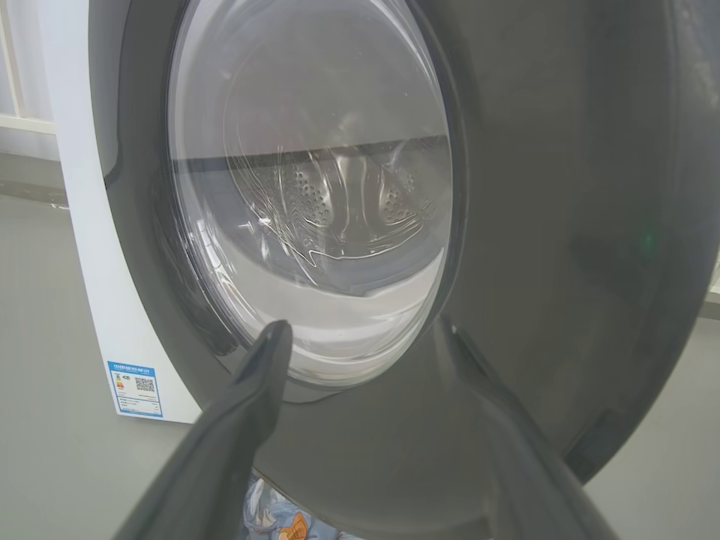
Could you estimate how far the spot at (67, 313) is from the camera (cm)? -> About 81.3 cm
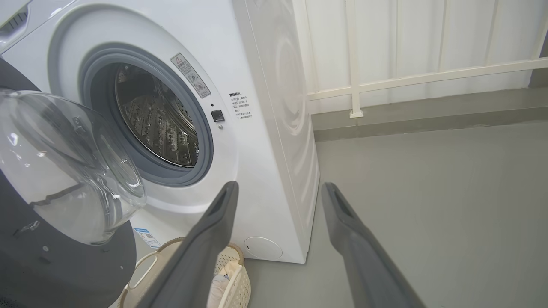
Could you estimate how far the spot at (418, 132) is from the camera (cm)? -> About 105.9 cm
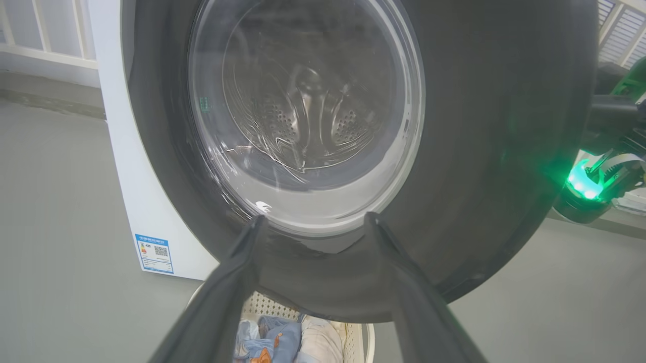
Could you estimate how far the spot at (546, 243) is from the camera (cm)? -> About 117.4 cm
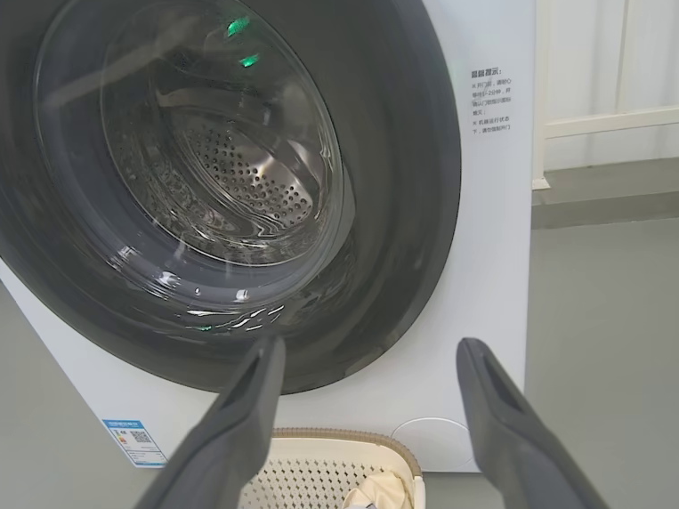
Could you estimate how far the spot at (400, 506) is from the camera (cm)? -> About 46.4 cm
